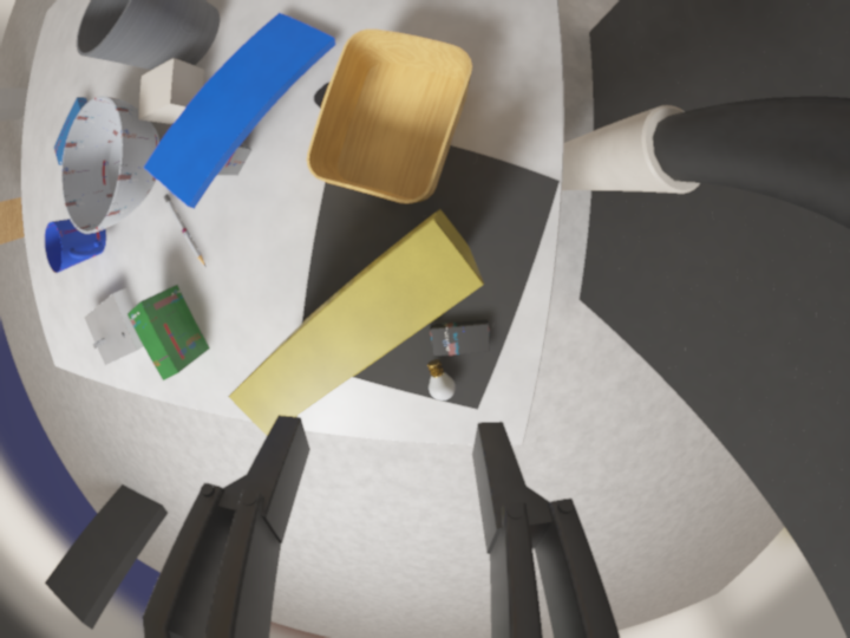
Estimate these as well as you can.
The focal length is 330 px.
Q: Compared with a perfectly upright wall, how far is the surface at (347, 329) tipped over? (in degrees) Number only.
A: 90
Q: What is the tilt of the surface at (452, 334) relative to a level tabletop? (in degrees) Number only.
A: 0
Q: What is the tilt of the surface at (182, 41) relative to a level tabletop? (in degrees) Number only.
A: 88
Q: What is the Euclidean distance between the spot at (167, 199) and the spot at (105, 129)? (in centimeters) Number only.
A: 16
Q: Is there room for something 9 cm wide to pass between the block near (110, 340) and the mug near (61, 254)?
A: no
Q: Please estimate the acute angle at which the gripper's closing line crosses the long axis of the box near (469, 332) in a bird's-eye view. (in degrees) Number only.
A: 8
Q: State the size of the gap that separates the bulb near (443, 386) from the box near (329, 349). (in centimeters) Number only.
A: 7
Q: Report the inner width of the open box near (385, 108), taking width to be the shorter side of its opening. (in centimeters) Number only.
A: 9
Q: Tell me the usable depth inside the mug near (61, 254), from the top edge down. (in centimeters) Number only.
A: 8
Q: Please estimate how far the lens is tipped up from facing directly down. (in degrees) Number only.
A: 21
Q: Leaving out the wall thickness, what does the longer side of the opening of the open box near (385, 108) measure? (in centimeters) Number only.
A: 12
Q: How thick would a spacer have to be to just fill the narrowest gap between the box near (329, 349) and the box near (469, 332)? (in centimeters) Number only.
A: 4
